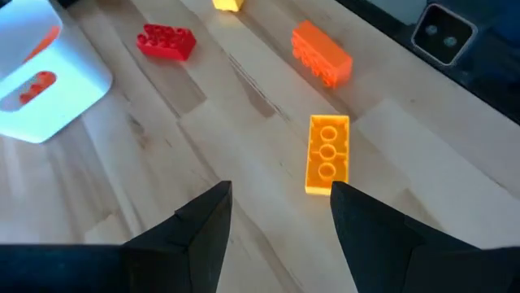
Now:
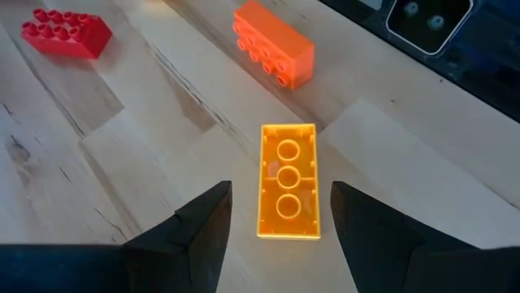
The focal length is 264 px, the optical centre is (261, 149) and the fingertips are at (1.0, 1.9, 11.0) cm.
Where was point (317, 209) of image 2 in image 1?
[346, 174]
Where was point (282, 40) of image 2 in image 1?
[328, 53]
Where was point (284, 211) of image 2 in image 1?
[324, 173]
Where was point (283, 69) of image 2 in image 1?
[327, 74]
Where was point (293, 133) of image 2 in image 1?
[333, 121]
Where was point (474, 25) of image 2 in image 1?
[482, 45]
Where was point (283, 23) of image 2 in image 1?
[330, 40]
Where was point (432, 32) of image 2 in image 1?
[447, 48]
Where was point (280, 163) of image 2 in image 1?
[322, 142]
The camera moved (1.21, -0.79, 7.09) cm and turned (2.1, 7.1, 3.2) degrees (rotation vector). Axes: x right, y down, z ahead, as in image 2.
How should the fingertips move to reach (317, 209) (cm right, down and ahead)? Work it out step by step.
Same point in image 1: (346, 174)
Lens distortion: small
Without the rotation = (346, 174) rotated by (-2.1, -7.1, -3.2) degrees = (313, 179)
Disparity in y = 179 − 209 = -30 px
Pixels from centre = 179 − 149 = 30 px
Depth = (focal length × move down − pixels from centre × move ahead) / disparity = (264 × (-0.79) − 30 × 7.09) / (-30) = (-208.56 − 212.7) / (-30) = -421.26 / (-30) = 14.0 cm
Right of the camera = (x − centre x) × depth / focal length = (317 − 261) × 14.0 / 264 = 3.0 cm
Down from the camera = (y − centre y) × depth / focal length = (209 − 149) × 14.0 / 264 = 3.2 cm
Offset = (right, down, depth) − fingertips = (3.0, 3.2, 14.0) − (1.0, 1.9, 11.0) = (2.0, 1.3, 3.0) cm
Would closing now pinch that exact spot? no
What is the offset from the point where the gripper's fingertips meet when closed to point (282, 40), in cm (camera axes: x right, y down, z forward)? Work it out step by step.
Same point in image 1: (328, 53)
Lens distortion: small
Without the rotation = (328, 53) rotated by (-2.1, -7.1, -3.2) degrees = (289, 63)
Disparity in y = 63 − 40 = 23 px
Pixels from centre = 63 − 149 = -86 px
Depth = (focal length × move down − pixels from centre × move ahead) / disparity = (264 × (-0.79) − (-86) × 7.09) / 23 = (-208.56 − (-609.74)) / 23 = 401.18 / 23 = 17.4 cm
Right of the camera = (x − centre x) × depth / focal length = (282 − 261) × 17.4 / 264 = 1.4 cm
Down from the camera = (y − centre y) × depth / focal length = (40 − 149) × 17.4 / 264 = -7.2 cm
Offset = (right, down, depth) − fingertips = (1.4, -7.2, 17.4) − (1.0, 1.9, 11.0) = (0.4, -9.1, 6.4) cm
Would closing now pinch that exact spot? no
